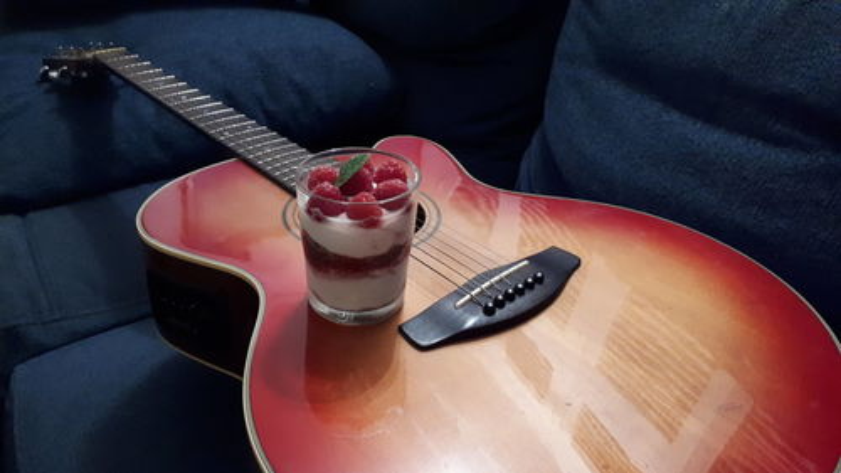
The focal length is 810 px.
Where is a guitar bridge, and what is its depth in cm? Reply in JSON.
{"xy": [493, 300], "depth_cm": 66.0}
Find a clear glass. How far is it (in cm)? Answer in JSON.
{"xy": [357, 238], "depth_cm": 61.6}
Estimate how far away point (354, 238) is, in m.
0.62
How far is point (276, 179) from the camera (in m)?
0.81
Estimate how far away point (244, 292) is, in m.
0.69
